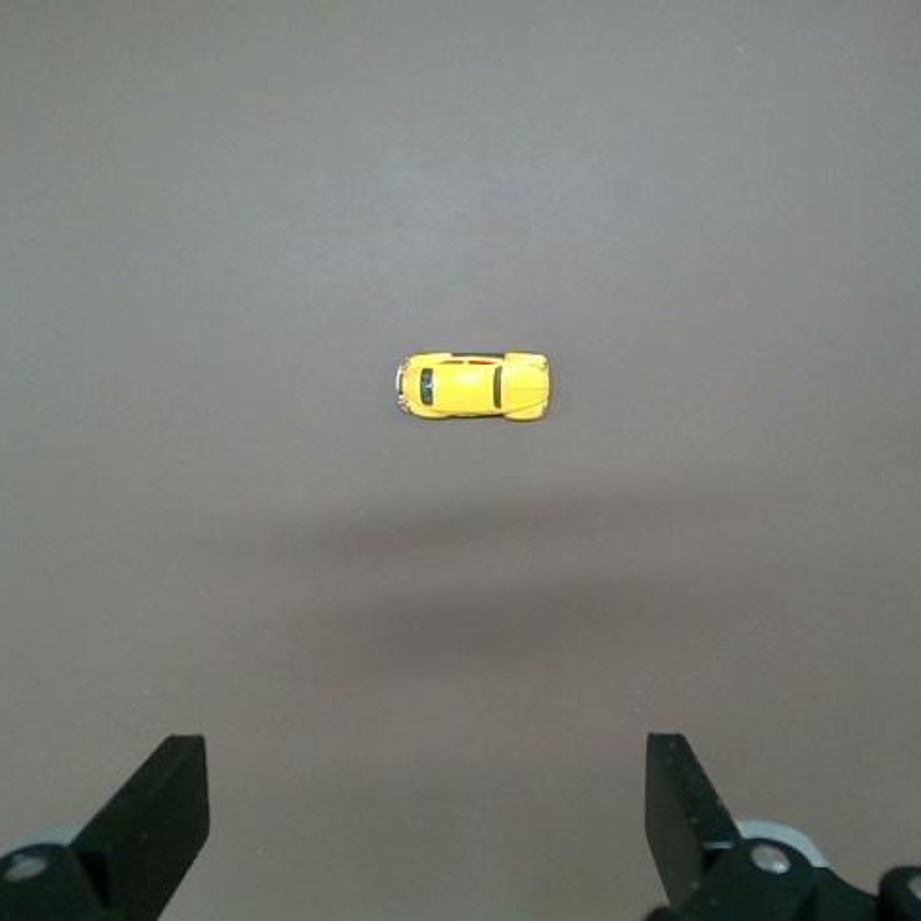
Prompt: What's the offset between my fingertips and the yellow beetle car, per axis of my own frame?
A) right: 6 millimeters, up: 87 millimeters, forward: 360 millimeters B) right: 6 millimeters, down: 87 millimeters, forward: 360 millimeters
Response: A

